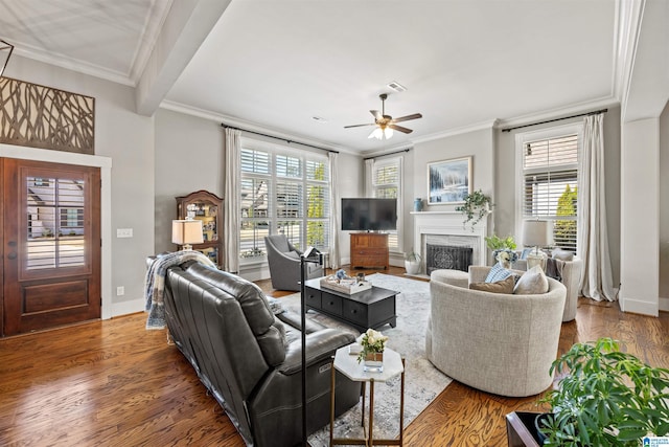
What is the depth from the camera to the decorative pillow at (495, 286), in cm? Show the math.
Edge pixels: (469, 288), (514, 281)
Physical size across the view ≈ 34.2 cm
Size in the image = √((514 − 469)² + (288 − 281)²) = 46 px
Focal length ≈ 290 px
Depth = focal length × physical size / size in the image = 290 × 34.2 / 46 = 215.6 cm
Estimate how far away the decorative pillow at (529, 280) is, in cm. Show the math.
Edge pixels: (513, 287), (548, 287)
Physical size across the view ≈ 25.8 cm
Size in the image = 548 − 513 = 35 px
Depth = focal length × physical size / size in the image = 290 × 25.8 / 35 = 213.8 cm
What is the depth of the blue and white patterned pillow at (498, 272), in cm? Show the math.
Edge pixels: (487, 274), (511, 274)
Physical size across the view ≈ 22.8 cm
Size in the image = 511 − 487 = 24 px
Depth = focal length × physical size / size in the image = 290 × 22.8 / 24 = 275.5 cm
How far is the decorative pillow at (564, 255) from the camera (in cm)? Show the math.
Edge pixels: (551, 252), (573, 257)
Physical size across the view ≈ 29.9 cm
Size in the image = √((573 − 551)² + (257 − 252)²) = 23 px
Depth = focal length × physical size / size in the image = 290 × 29.9 / 23 = 377.0 cm
